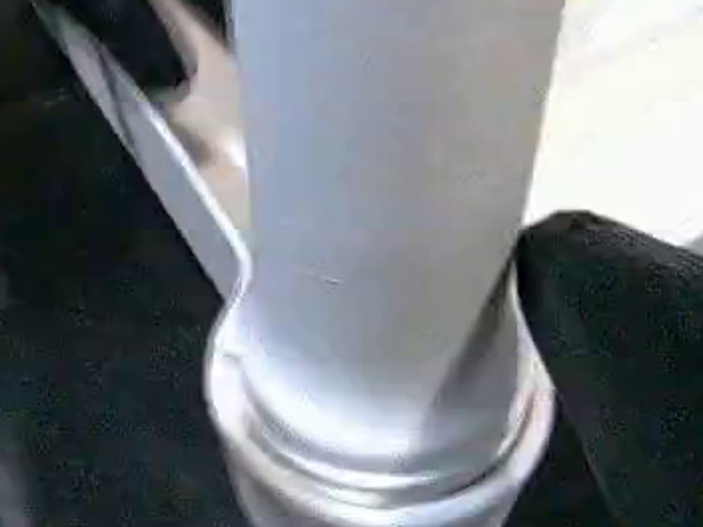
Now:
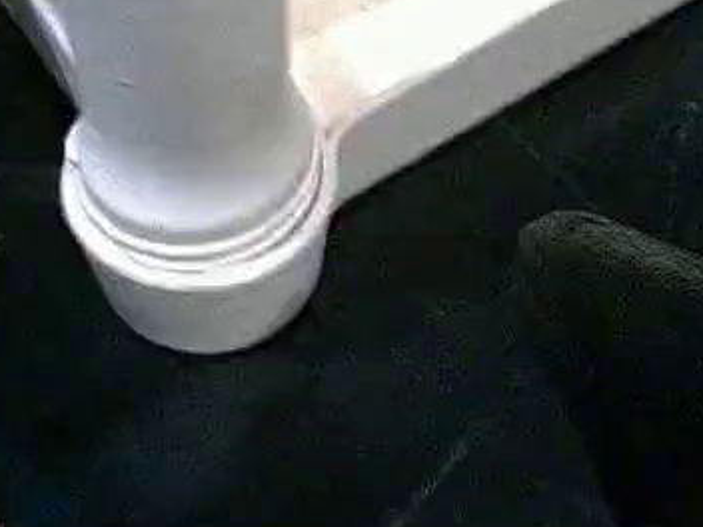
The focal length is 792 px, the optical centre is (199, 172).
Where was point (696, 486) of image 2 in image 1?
on the gripper
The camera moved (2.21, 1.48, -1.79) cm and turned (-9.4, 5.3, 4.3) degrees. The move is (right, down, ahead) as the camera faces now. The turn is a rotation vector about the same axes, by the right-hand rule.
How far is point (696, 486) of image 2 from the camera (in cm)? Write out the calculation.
Same point in image 1: it moves with the camera, so can't triangulate
Estimated depth ~ 6.7 cm
